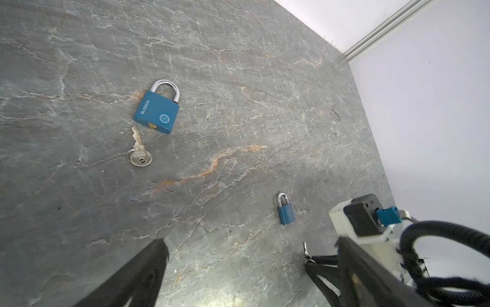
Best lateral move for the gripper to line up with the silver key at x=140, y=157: left.
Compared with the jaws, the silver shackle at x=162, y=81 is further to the left in the image.
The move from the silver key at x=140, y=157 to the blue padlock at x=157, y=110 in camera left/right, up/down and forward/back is 0.012m to the right, 0.048m up and 0.011m forward.
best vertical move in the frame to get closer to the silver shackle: up
